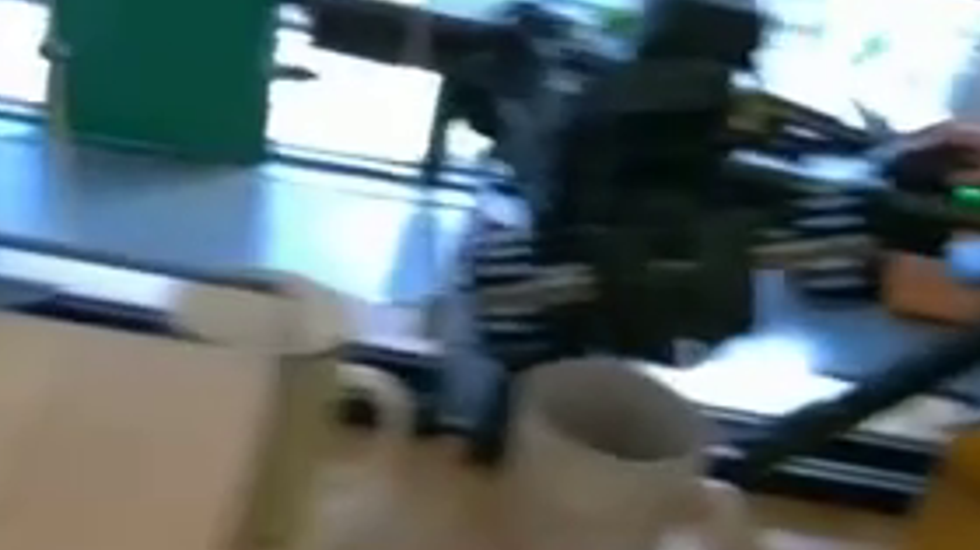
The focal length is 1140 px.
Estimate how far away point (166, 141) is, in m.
3.28
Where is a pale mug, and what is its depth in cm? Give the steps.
Position in the image: (607, 485)
Opposite edges: (505, 476), (705, 476)
Apparent size = 705 - 505 = 200 px
True size: about 10.4 cm
Distance = focal length * true size / apparent size = 1140 * 10.4 / 200 = 59.3 cm
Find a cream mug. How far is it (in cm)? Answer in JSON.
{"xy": [288, 324], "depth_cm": 56.5}
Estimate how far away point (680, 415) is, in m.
0.61
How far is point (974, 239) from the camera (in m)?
1.13
